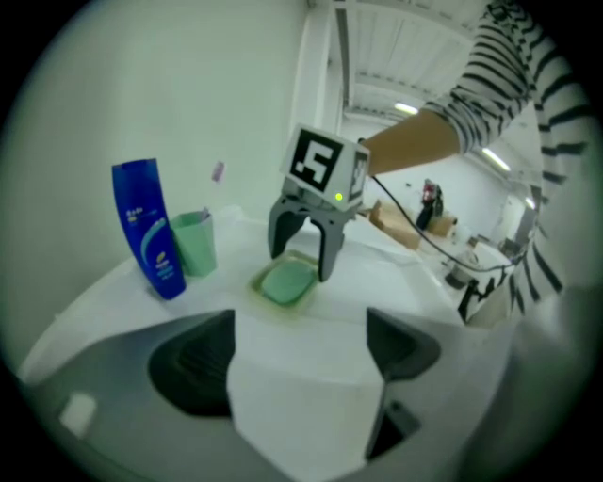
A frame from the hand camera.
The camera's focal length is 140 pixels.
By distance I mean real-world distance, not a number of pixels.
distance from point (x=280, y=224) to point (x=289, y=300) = 0.12m
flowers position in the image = not found
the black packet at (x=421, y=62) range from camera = no black packet visible
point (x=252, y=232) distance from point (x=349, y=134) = 4.23m
